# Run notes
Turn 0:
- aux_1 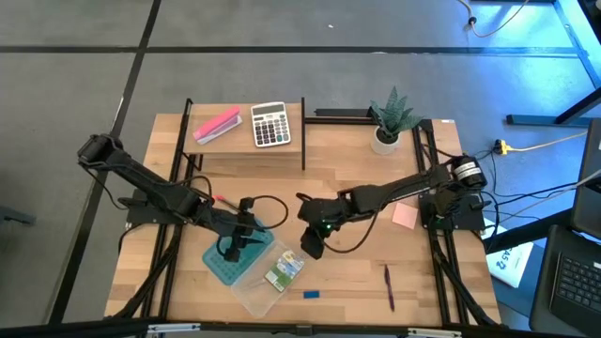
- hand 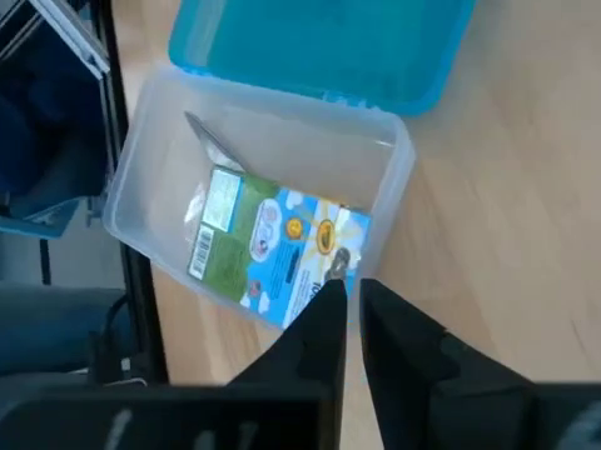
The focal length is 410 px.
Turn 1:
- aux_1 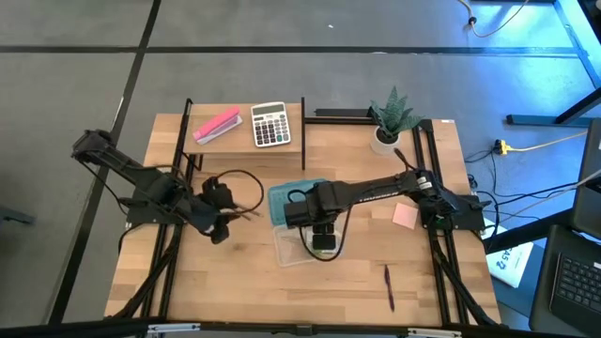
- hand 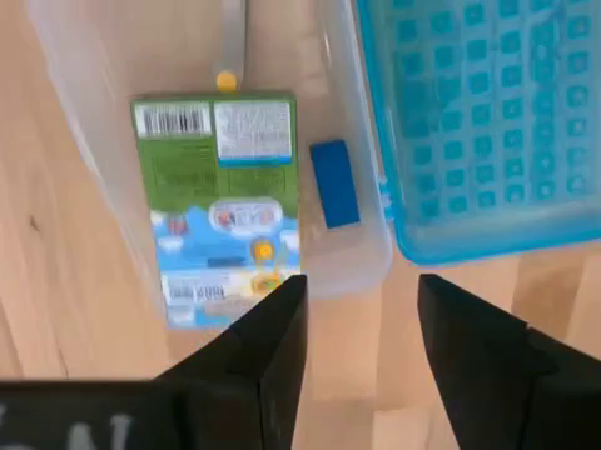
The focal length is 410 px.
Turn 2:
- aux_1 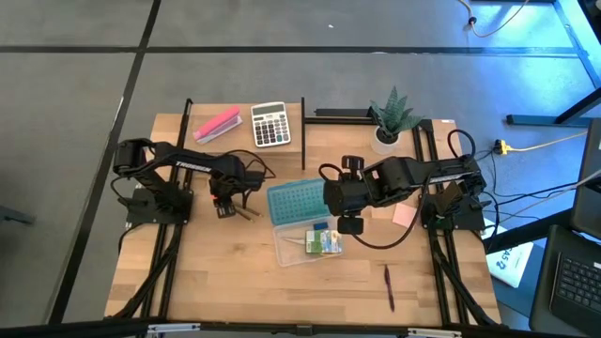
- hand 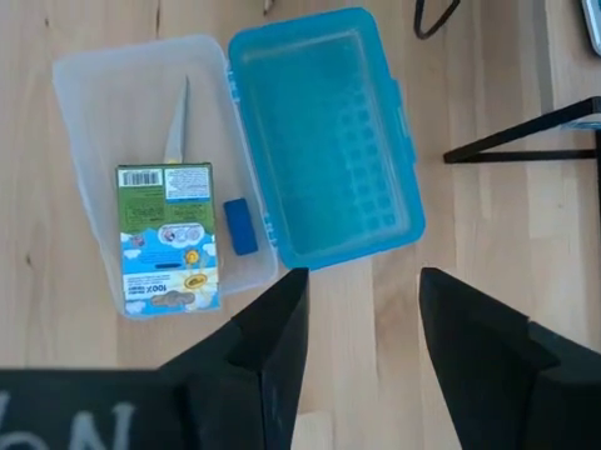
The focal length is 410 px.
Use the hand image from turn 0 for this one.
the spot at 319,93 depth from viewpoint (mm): 235
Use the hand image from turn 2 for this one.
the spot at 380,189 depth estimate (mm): 384
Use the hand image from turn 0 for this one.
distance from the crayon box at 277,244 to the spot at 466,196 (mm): 102
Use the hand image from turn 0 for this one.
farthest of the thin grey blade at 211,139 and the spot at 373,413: thin grey blade at 211,139
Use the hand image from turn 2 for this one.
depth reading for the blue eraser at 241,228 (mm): 364
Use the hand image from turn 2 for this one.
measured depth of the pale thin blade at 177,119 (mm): 363
